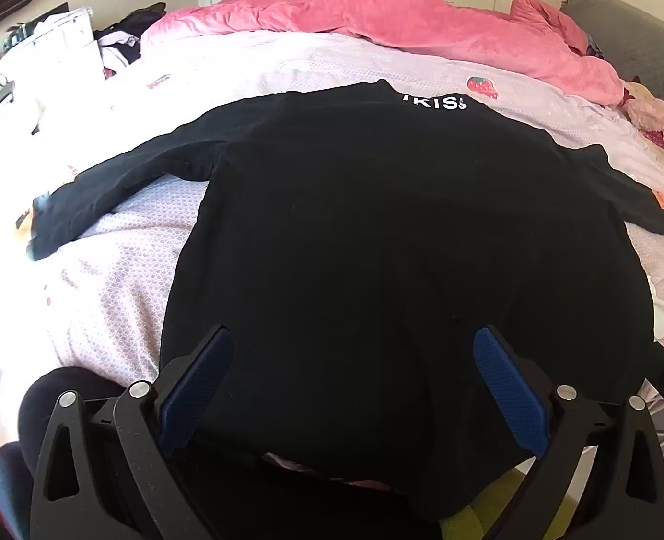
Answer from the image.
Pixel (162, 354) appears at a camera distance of 153 mm.
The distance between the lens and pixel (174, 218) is 218 mm.
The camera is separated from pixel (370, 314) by 171 mm.
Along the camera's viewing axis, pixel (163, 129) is 304 mm out.
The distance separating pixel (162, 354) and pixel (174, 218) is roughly 117 mm.
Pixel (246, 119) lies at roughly 281 mm from the camera.
